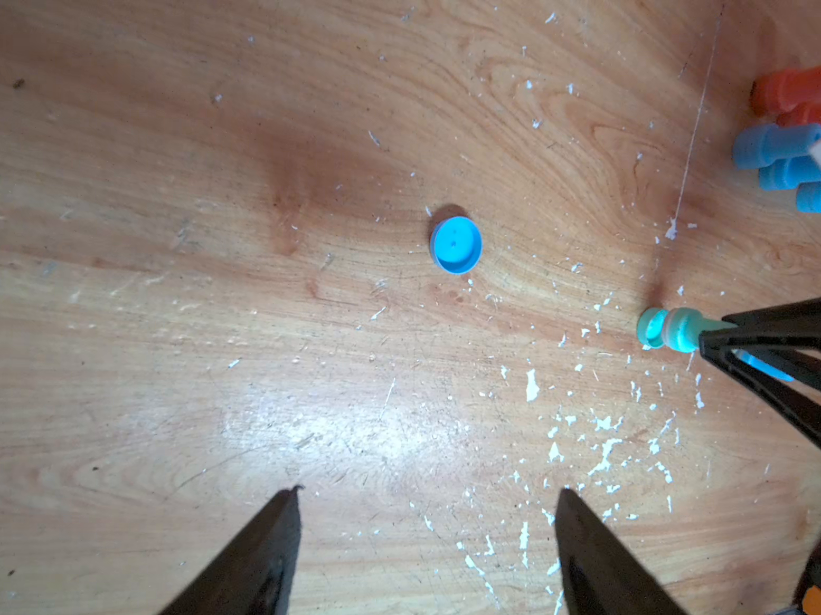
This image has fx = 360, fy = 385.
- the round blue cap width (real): 0.03 m
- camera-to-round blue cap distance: 0.18 m
